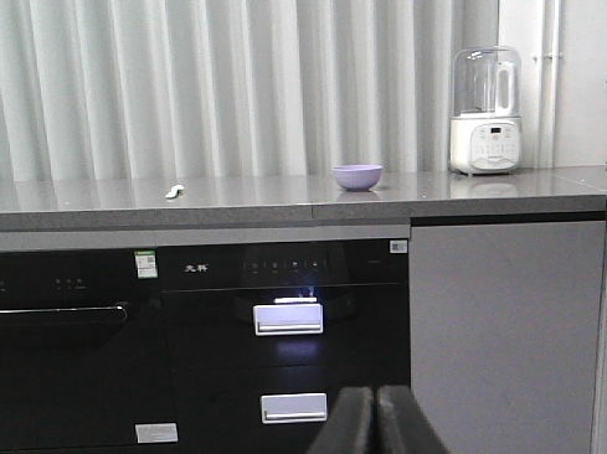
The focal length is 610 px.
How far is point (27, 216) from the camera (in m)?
1.39
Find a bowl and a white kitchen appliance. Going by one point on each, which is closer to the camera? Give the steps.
Bowl: at (361, 176), depth ≈ 153.0 cm
White kitchen appliance: at (485, 114), depth ≈ 179.7 cm
Compare the depths: 153.0 < 179.7
Answer: bowl
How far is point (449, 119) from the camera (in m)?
1.96
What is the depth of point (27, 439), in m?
1.53
